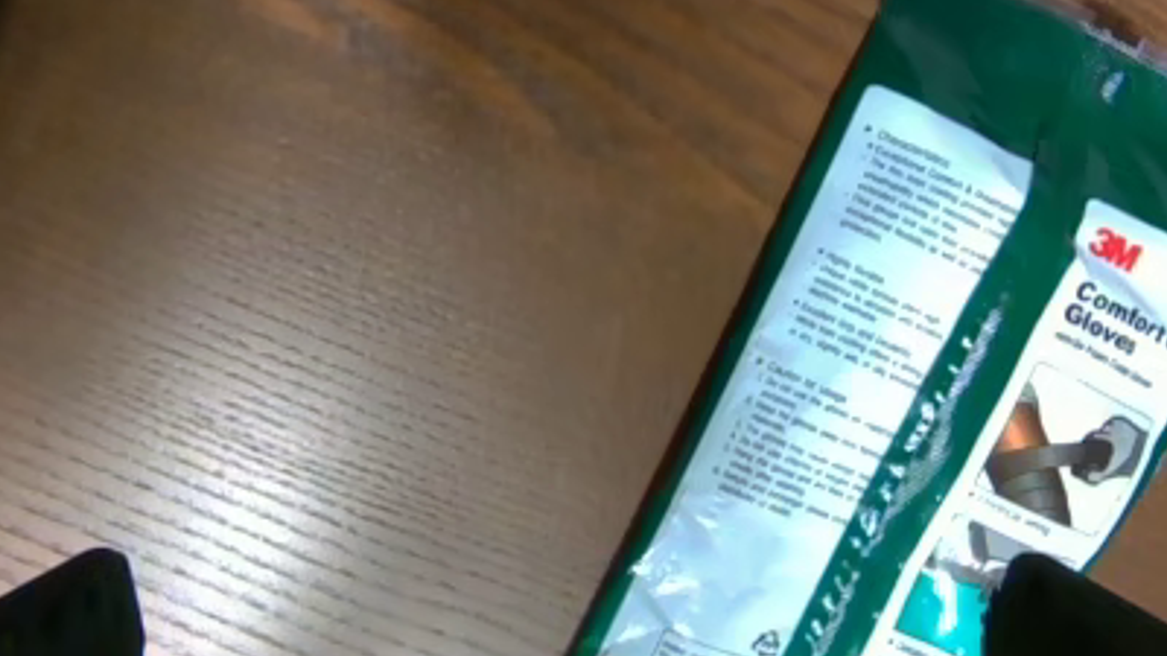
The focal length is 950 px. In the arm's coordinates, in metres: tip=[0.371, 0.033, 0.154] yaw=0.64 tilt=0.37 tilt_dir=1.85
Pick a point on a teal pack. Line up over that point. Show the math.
Teal pack: at (1031, 234)
Going straight down, the gripper lands at: (469, 330)
Offset right in the picture ≈ 0.150 m
Offset up in the picture ≈ 0.028 m
Picture right, in the arm's axes = (cos(yaw), sin(yaw)) = (cos(0.64), sin(0.64)) = (0.802, 0.597)
Picture up, in the arm's axes = (-sin(yaw), cos(yaw)) = (-0.597, 0.802)
Move = offset right * picture right + offset up * picture up = 0.150 * (0.802, 0.597) + 0.028 * (-0.597, 0.802) = (0.104, 0.112) m
Goal = tip + move = (0.371, 0.033) + (0.104, 0.112) = (0.475, 0.145) m
Length of the move = sqrt(0.104^2 + 0.112^2) = 0.153 m
Lined up to begin with (within 0.02 m)? 0.153 >= 0.02, so no
